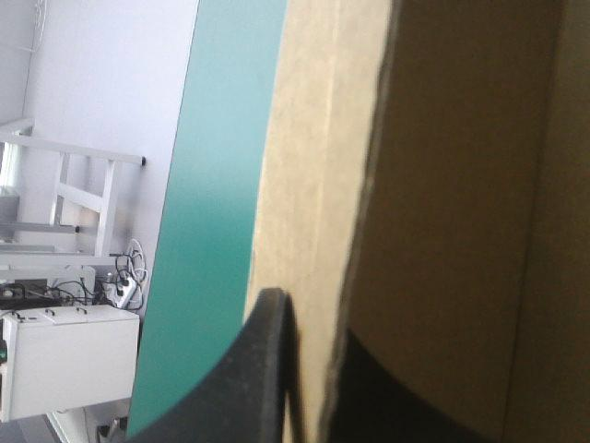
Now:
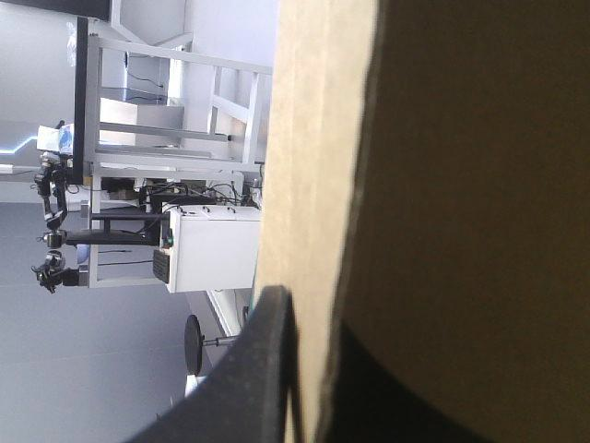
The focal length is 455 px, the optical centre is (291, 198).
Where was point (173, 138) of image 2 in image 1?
[5, 232]
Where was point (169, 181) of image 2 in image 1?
[1, 283]
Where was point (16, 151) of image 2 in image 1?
out of view
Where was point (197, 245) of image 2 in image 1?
[38, 356]
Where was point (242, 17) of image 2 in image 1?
[94, 106]
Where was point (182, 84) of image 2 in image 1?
[18, 171]
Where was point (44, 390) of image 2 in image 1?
out of view
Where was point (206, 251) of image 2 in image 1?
[50, 362]
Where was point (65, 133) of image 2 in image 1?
out of view
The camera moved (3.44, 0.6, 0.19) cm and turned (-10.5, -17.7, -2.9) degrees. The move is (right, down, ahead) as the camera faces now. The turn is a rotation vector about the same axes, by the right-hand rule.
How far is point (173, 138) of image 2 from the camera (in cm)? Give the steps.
Match in image 1: (5, 232)
Lens distortion: small
With the camera's turn undone = (5, 232) rotated by (10.5, 17.7, 2.9) degrees = (174, 139)
Parallax in x = 174 - 173 = 1 px, too small to triangulate
Depth by eye ≈ 381.9 cm
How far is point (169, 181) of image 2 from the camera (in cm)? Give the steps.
Match in image 1: (1, 283)
Lens distortion: small
With the camera's turn undone = (1, 283) rotated by (10.5, 17.7, 2.9) degrees = (172, 183)
Parallax in x = 172 - 169 = 3 px, too small to triangulate
Depth by eye ≈ 311.0 cm
